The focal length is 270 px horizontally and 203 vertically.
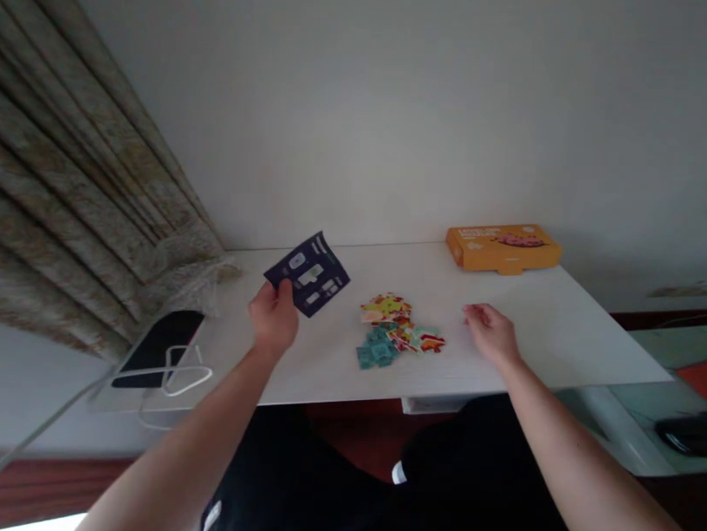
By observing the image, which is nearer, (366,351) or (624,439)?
(366,351)

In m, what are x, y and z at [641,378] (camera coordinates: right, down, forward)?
(0.450, 0.234, 0.413)

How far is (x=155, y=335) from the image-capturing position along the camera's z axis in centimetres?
48.5

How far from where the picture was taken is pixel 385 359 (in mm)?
459

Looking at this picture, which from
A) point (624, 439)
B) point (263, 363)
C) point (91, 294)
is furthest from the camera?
point (624, 439)

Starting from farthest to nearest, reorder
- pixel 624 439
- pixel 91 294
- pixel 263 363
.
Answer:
pixel 624 439 → pixel 91 294 → pixel 263 363

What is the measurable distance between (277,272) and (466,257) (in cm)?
41.9

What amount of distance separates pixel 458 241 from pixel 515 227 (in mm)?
168

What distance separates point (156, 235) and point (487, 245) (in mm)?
704

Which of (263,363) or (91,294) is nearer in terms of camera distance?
(263,363)

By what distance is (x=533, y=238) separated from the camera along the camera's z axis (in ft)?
2.056

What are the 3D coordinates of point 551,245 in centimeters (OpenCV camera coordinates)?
(46.6, -6.3, 61.3)

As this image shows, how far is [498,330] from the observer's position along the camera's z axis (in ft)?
1.420

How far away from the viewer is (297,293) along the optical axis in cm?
44.7

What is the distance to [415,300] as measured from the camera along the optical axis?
1.806 ft

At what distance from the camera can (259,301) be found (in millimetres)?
377

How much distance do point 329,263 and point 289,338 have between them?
0.168 m

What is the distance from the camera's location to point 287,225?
0.645 meters

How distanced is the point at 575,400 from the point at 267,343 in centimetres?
78.2

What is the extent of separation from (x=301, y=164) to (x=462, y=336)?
585mm

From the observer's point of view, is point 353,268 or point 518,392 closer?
point 518,392

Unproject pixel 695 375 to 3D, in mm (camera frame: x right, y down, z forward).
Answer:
(878, 373, 670)

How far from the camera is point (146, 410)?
41.8 centimetres
